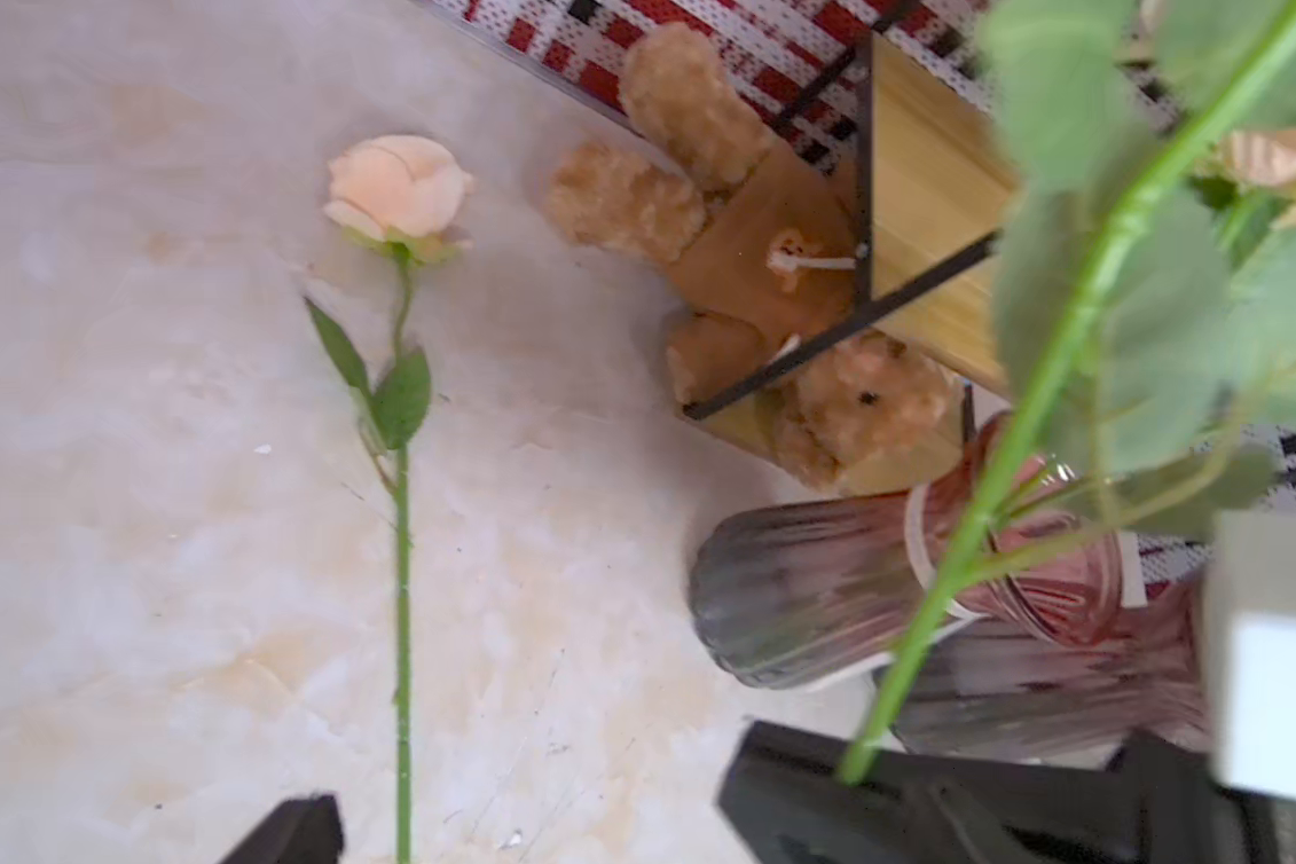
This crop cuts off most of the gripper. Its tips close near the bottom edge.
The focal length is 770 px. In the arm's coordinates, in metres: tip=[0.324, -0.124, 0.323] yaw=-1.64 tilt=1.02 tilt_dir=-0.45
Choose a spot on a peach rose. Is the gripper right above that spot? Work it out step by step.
Peach rose: at (395, 183)
Where the gripper would land: (253, 802)
Error right in the image ≈ 0.011 m
Error up in the image ≈ 0.288 m
Image right, in the arm's axes = (cos(yaw), sin(yaw)) = (cos(-1.64), sin(-1.64)) = (-0.069, -0.998)
Image up, in the arm's axes = (-sin(yaw), cos(yaw)) = (0.998, -0.069)
Move = error right × image right + error up × image up = 0.011 × (-0.069, -0.998) + 0.288 × (0.998, -0.069) = (0.287, -0.031) m
Goal = tip + move = (0.324, -0.124) + (0.287, -0.031) = (0.611, -0.155) m
Length of the move = √(0.287² + (-0.031)²) = 0.289 m
Lined up (within 0.02 m)? 0.289 ≥ 0.02, so no
